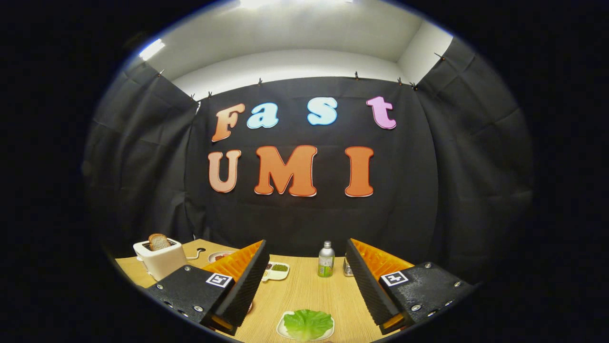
Question: Straight-line distance, the spot at (188, 123) to the spot at (213, 204) in cm? Reply in plain English.
Answer: Roughly 90.3 centimetres in a straight line.

Question: In this image, which is closer: the spot at (350, 277) or the spot at (219, 194)? Reply in plain English.
Answer: The spot at (350, 277), it seems.

Question: Which sits further from the lens, the spot at (415, 185) or the spot at (196, 227)? Reply in plain English.
Answer: The spot at (196, 227) lies farther out.

Question: Which one is less deep in the scene, the spot at (316, 247) or the spot at (188, 123)? Reply in plain English.
Answer: The spot at (316, 247), I think.

Question: I'd like the distance from the camera to the spot at (213, 204). [cm] Reply in plain English.
Answer: Around 95.7 centimetres.

Question: For the log: distance between the spot at (415, 185) and the spot at (219, 194) in cm? Reply in plain English.
Answer: About 128.1 centimetres, straight-line.

Question: How far is the spot at (196, 227) located from the spot at (350, 277) in cm? Reply in plain English.
Answer: That's roughly 116.4 centimetres.

